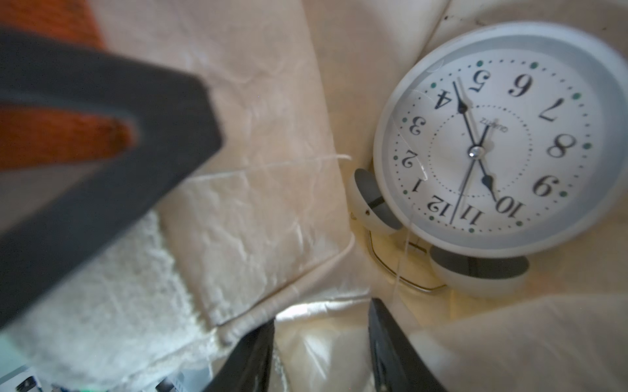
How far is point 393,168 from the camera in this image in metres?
0.152

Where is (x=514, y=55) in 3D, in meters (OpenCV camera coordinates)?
(0.102, -0.066, 0.112)

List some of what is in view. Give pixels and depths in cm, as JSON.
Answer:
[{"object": "clock", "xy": [493, 142], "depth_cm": 12.4}, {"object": "blurred dark grey wedge", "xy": [171, 125], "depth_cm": 4.9}]

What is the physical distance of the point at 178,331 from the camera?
0.063 metres

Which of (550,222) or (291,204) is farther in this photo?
(550,222)

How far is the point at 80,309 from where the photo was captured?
55 millimetres

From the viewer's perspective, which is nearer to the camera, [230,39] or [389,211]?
[230,39]

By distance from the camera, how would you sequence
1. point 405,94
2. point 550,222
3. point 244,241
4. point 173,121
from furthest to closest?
point 405,94, point 550,222, point 244,241, point 173,121

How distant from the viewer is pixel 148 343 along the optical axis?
0.205ft

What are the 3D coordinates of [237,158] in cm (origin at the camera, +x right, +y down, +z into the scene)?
(-2.4, -1.0, 6.7)

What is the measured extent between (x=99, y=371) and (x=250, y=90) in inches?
3.38

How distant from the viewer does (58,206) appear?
3.8 cm

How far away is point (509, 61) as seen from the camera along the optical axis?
0.114 meters

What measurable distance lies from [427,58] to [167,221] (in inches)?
5.87

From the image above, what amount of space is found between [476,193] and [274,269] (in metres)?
0.127

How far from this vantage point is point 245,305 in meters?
0.070

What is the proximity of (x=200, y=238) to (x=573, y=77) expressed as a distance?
0.565 ft

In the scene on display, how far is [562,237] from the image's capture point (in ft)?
0.352
